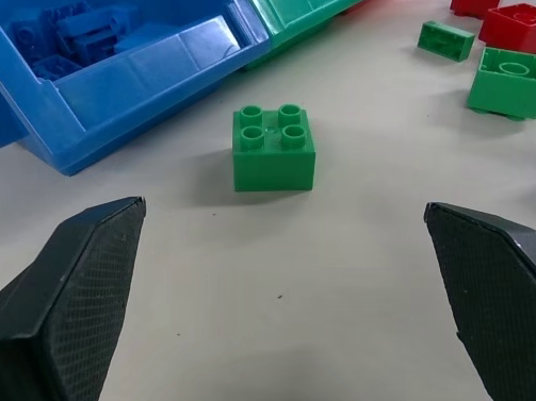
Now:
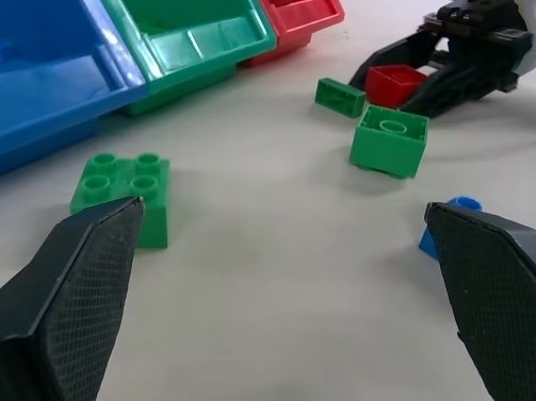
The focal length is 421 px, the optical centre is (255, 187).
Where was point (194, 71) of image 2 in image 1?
[308, 23]
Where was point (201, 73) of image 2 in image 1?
[314, 24]
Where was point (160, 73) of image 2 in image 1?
[280, 27]
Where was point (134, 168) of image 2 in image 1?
[277, 119]
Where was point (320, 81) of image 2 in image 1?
[424, 24]
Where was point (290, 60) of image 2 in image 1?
[384, 2]
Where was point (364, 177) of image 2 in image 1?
[482, 120]
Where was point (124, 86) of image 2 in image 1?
[252, 43]
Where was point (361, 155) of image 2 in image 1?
[481, 99]
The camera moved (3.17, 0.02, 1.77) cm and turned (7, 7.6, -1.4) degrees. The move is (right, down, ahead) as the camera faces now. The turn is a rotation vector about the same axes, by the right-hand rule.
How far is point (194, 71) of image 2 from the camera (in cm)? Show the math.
Same point in image 1: (308, 23)
Lens distortion: small
Corrected for the turn = (308, 23) rotated by (-7, -7.6, 1.4) degrees = (254, 82)
Parallax in x = 254 - 194 = 60 px
Pixels from centre = 254 - 255 = -1 px
Depth = (focal length * move right - pixels from centre * move ahead) / parallax = (421 * 3.17 - (-1) * 1.77) / 60 = (1334.57 - (-1.77)) / 60 = 1336.34 / 60 = 22.3 cm
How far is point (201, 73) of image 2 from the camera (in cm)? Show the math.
Same point in image 1: (314, 24)
Lens distortion: small
Corrected for the turn = (314, 24) rotated by (-7, -7.6, 1.4) degrees = (260, 83)
Parallax in x = 260 - 201 = 59 px
Pixels from centre = 260 - 255 = 5 px
Depth = (focal length * move right - pixels from centre * move ahead) / parallax = (421 * 3.17 - 5 * 1.77) / 59 = (1334.57 - 8.85) / 59 = 1325.72 / 59 = 22.5 cm
